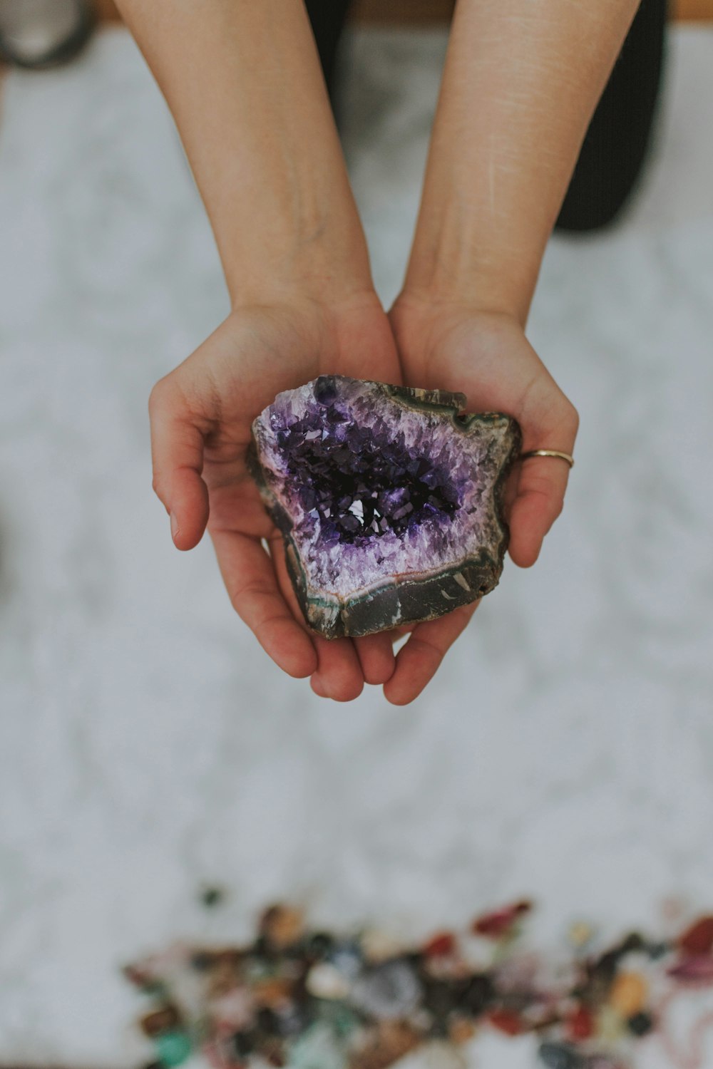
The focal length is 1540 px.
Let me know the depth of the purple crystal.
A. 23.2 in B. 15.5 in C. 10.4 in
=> A
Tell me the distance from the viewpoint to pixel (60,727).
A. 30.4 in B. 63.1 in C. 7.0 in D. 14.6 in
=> A
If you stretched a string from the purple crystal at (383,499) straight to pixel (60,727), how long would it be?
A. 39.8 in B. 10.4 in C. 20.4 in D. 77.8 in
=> B
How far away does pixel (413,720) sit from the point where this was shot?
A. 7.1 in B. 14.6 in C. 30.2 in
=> C
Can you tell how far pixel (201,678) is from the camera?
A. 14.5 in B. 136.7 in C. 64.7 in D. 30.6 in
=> D
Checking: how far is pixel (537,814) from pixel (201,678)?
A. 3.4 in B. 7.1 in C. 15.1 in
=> B
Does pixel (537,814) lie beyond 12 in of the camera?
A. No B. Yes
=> B
